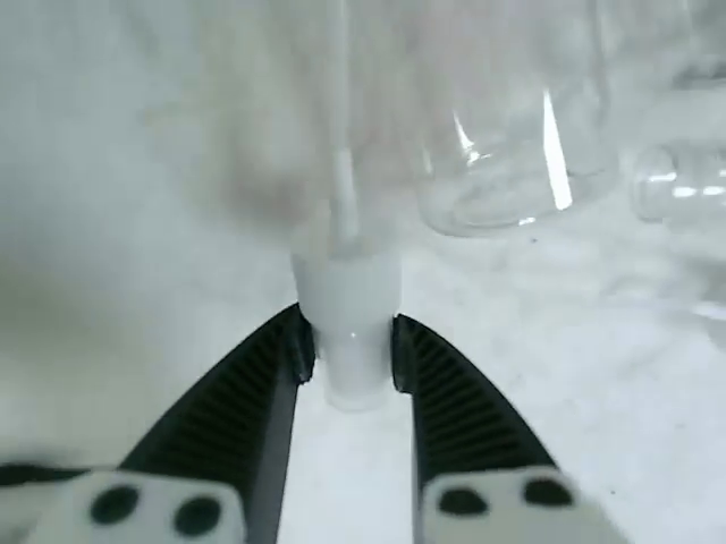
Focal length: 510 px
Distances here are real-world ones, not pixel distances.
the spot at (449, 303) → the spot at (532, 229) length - 3.3 cm.
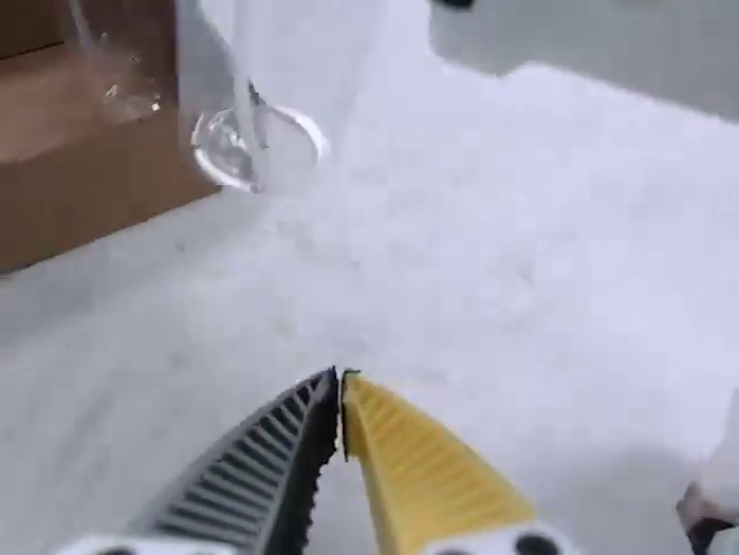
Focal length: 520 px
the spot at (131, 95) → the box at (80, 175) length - 6.9 cm.
